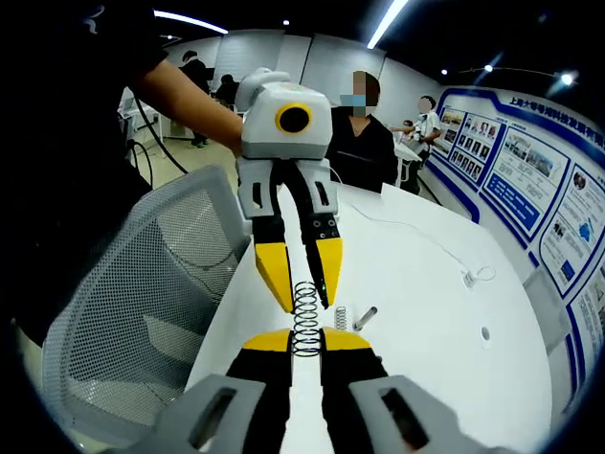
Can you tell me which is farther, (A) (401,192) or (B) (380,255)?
(A) (401,192)

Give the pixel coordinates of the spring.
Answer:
(306, 318)

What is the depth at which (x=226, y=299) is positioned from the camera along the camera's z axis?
283mm

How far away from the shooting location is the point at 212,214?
0.324 metres

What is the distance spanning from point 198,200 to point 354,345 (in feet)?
0.984

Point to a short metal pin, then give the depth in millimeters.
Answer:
(365, 318), 264 millimeters

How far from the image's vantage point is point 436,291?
38.1 centimetres

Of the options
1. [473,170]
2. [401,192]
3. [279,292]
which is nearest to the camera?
[279,292]

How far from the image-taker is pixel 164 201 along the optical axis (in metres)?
0.233

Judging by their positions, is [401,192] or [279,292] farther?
[401,192]

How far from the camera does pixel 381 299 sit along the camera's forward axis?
34.4cm

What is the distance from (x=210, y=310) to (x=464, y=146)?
3.879 m

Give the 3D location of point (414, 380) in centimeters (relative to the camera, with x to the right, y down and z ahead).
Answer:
(17.9, 24.5, 21.4)

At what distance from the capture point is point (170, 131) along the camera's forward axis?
10.090ft

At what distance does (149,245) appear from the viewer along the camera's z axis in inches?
8.42

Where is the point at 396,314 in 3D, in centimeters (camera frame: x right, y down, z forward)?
(17.4, 16.1, 31.9)

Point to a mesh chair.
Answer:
[142,285]

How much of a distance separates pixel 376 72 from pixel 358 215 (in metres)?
4.680

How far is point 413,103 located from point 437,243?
4.667 meters

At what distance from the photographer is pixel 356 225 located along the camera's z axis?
1.698ft
